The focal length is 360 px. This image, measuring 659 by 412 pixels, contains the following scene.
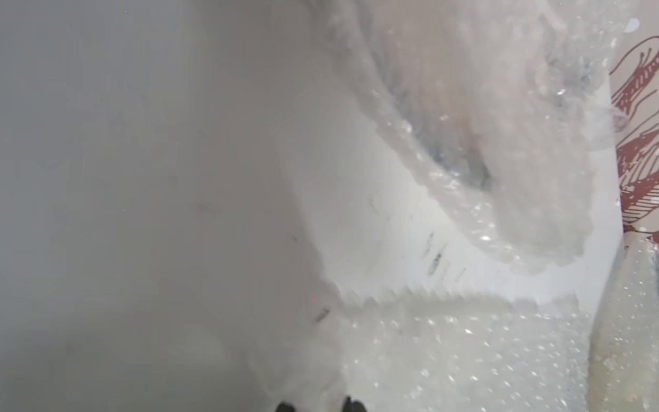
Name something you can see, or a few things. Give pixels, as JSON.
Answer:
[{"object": "bubble wrap", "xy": [472, 401]}]

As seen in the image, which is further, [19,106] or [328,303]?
[328,303]

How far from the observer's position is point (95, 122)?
0.225ft

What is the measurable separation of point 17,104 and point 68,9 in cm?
1.9

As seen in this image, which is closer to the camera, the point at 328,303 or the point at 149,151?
the point at 149,151

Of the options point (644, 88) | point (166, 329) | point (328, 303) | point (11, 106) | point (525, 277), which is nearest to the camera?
point (11, 106)

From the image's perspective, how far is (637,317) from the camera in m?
0.295

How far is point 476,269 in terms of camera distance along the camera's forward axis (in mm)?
167

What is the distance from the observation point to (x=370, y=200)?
0.391 feet

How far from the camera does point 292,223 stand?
0.100 m

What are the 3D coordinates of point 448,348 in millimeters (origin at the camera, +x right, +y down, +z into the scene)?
(52, 58, 156)

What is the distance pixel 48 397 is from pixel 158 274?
2.9 cm

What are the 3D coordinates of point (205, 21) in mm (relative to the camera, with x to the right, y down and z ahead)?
(-28, -39, 81)

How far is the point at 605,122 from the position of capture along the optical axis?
0.270 meters

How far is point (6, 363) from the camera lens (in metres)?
0.063

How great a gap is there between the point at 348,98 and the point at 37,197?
80 millimetres

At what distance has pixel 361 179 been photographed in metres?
0.116

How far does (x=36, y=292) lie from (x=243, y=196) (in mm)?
45
